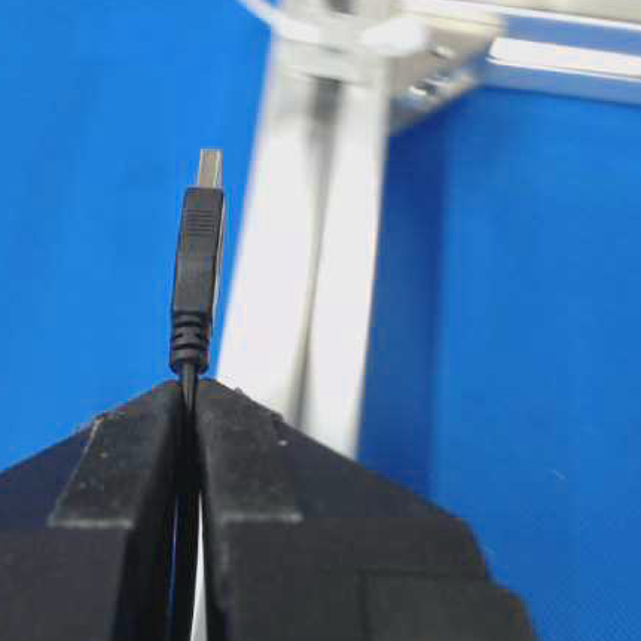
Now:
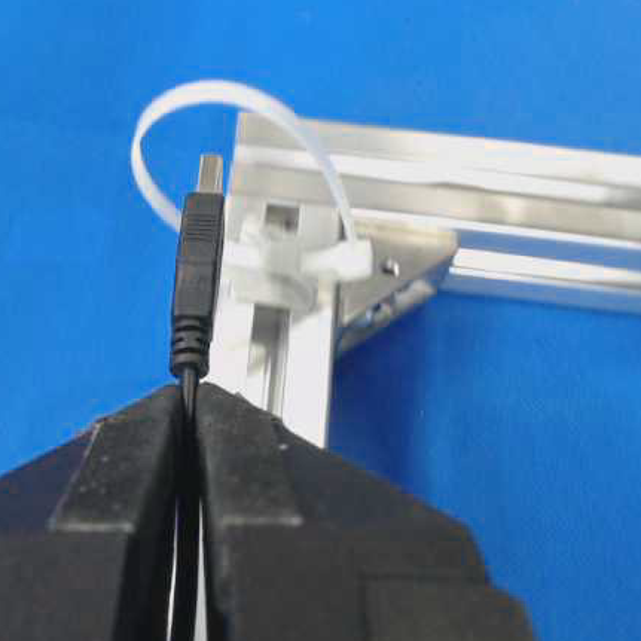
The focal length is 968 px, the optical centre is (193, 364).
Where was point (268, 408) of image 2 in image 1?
[322, 178]
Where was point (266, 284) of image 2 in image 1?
[324, 58]
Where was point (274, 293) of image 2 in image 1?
[331, 66]
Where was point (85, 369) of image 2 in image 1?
[148, 152]
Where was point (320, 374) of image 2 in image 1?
[372, 141]
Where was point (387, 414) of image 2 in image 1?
[432, 195]
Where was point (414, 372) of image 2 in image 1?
[459, 159]
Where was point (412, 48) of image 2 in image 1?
out of view
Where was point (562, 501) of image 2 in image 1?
[596, 275]
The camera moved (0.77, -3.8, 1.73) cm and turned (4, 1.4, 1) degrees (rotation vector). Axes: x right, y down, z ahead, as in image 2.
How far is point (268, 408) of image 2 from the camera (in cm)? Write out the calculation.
Match in image 1: (322, 178)
Lens distortion: small
Corrected for the turn = (322, 178) rotated by (-4, -1.4, -1) degrees = (294, 246)
Parallax in y = 246 - 408 = -162 px
Pixels from centre = 246 - 364 = -118 px
Depth = (focal length * move down - pixels from centre * move ahead) / parallax = (968 * (-3.8) - (-118) * 1.73) / (-162) = (-3678.4 - (-204.14)) / (-162) = -3474.26 / (-162) = 21.4 cm
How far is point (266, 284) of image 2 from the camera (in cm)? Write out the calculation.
Match in image 1: (324, 58)
Lens distortion: small
Corrected for the turn = (324, 58) rotated by (-4, -1.4, -1) degrees = (293, 130)
Parallax in y = 130 - 284 = -154 px
Pixels from centre = 130 - 364 = -234 px
Depth = (focal length * move down - pixels from centre * move ahead) / parallax = (968 * (-3.8) - (-234) * 1.73) / (-154) = (-3678.4 - (-404.82)) / (-154) = -3273.58 / (-154) = 21.3 cm
